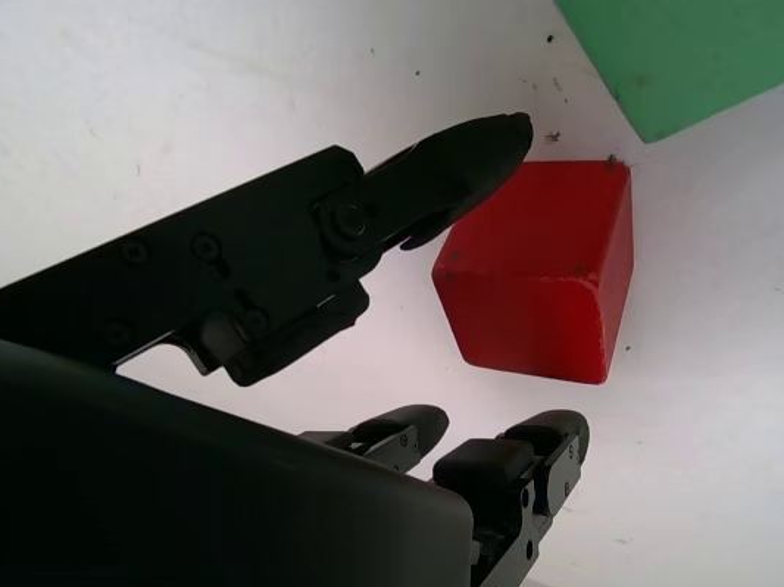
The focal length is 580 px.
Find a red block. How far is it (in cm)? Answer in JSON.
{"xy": [536, 272], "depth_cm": 15.1}
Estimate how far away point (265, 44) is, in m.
0.184
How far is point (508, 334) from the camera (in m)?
0.173
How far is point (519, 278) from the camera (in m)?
0.153
